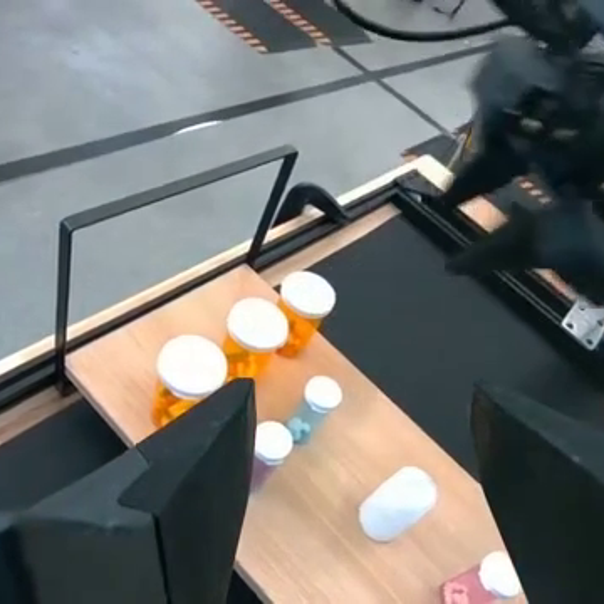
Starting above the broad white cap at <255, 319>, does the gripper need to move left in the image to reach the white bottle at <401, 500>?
no
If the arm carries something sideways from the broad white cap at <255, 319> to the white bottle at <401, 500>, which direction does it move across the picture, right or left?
right
